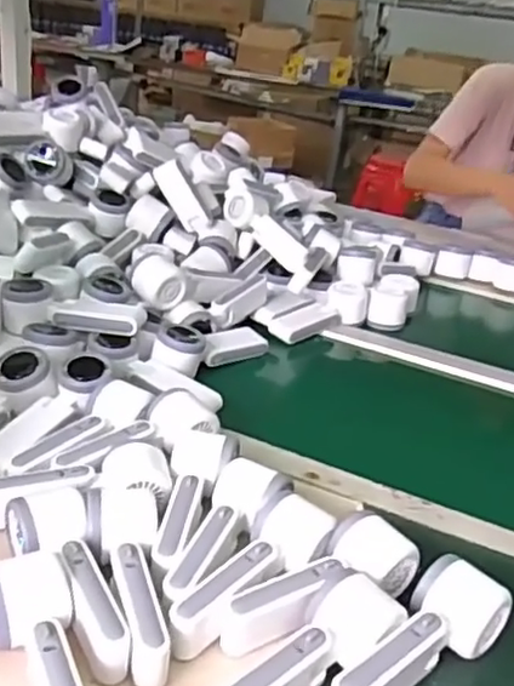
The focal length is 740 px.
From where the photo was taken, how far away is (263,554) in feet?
1.821

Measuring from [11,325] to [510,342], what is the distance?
35.67 inches

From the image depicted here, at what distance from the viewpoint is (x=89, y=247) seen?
1.006 meters

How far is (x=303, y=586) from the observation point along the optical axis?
533 millimetres

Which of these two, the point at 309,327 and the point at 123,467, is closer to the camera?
the point at 123,467

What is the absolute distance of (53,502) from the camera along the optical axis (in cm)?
56.7

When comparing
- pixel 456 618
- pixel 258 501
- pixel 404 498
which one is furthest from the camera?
pixel 404 498

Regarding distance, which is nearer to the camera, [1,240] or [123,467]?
[123,467]

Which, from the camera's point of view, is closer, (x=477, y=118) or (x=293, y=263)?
(x=293, y=263)

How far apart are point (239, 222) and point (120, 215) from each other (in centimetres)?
17.9

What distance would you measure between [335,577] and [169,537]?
13.2 centimetres

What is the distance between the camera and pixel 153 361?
86.4cm

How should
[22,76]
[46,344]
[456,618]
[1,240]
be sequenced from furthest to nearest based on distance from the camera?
[22,76] > [1,240] > [46,344] > [456,618]

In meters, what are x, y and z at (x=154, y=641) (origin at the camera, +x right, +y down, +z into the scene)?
(-0.066, 0.194, 0.473)

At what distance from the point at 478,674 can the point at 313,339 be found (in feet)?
1.884

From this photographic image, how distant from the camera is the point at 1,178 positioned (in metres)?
1.042

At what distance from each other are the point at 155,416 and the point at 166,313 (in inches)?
9.65

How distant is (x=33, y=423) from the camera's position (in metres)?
0.715

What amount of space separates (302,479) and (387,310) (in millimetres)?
454

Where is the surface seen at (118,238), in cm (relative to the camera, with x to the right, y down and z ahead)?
(-19.8, -14.9, 104.8)

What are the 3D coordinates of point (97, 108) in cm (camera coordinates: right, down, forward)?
(-27.2, -39.9, 126.0)

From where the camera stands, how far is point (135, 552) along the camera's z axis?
0.539 meters

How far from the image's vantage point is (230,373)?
3.422 ft
